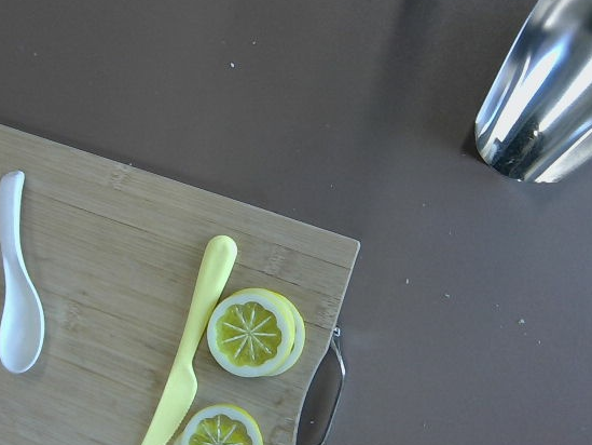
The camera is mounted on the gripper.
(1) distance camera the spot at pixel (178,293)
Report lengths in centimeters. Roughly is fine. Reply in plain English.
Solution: The distance from the camera to the spot at pixel (178,293) is 36 cm.
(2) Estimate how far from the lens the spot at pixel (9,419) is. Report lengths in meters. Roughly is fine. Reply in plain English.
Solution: The z-distance from the camera to the spot at pixel (9,419) is 0.38 m.
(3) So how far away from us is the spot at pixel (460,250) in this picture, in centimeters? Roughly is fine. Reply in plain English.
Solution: The spot at pixel (460,250) is at a depth of 35 cm.
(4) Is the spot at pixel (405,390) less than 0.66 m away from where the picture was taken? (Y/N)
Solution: Y
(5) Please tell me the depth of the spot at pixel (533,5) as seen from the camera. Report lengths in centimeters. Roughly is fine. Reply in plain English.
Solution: From the lens, the spot at pixel (533,5) is about 35 cm away.
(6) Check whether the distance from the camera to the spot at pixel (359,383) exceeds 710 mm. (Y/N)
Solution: N
